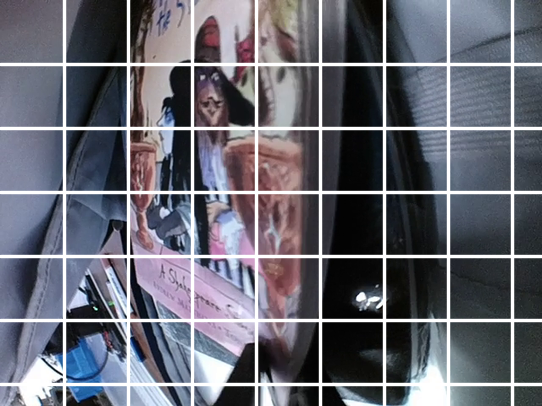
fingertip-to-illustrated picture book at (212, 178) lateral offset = left 2.3 cm
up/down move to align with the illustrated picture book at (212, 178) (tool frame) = up 5.6 cm
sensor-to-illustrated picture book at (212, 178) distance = 9.4 cm
